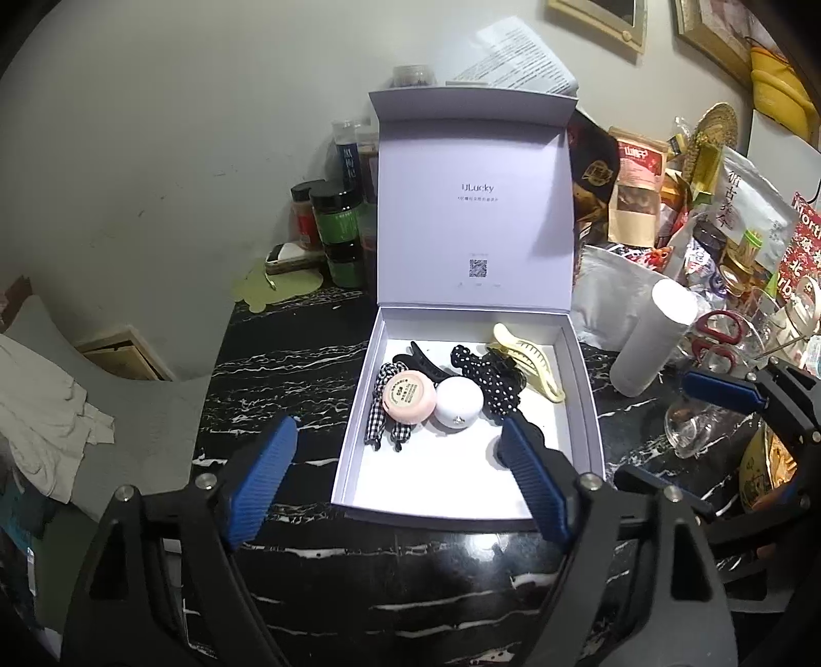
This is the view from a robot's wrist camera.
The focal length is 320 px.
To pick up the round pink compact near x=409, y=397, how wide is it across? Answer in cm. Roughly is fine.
That'd be about 5 centimetres.

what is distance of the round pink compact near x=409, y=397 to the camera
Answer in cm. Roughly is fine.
I'd estimate 28 centimetres.

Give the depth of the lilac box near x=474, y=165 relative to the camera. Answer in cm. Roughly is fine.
That's 31 centimetres.

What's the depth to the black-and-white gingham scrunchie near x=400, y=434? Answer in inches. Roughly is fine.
The camera is 11 inches from the black-and-white gingham scrunchie near x=400, y=434.

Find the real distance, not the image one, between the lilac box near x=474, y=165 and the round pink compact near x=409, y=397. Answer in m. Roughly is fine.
About 0.26 metres apart.

